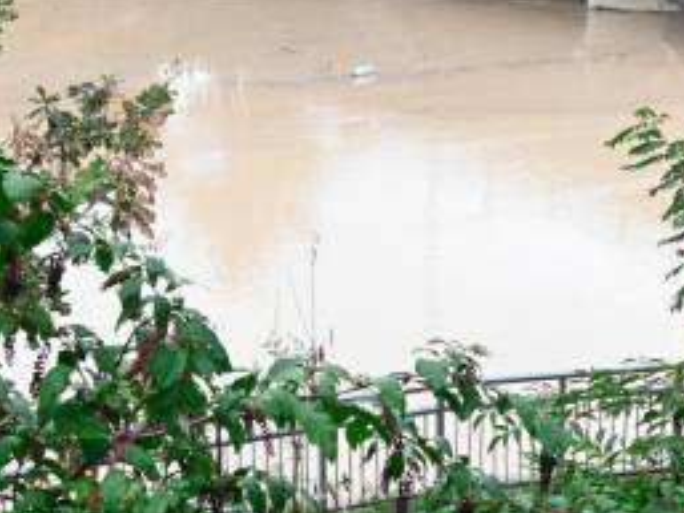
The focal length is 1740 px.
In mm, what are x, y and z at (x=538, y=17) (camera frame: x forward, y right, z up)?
(32165, 3644, 4439)

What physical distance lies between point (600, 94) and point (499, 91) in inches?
53.8

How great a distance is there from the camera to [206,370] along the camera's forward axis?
2535 millimetres

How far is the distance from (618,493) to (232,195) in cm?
1408

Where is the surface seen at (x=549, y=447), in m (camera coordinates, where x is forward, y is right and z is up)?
(2.74, 0.32, -0.30)

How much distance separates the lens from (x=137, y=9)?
33694 mm

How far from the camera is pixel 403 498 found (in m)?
2.82

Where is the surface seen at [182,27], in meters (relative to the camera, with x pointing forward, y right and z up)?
(30.89, -2.86, 4.09)

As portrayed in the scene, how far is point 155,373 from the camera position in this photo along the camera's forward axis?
8.43ft

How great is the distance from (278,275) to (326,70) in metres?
11.5

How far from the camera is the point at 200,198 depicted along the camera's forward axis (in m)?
17.4

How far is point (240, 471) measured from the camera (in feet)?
9.35

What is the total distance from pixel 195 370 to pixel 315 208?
47.9 feet

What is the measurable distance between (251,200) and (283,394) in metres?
15.0

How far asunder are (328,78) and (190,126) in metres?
4.17

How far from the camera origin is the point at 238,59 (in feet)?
88.8

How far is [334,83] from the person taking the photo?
24.6 m

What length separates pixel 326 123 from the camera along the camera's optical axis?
21.6 meters
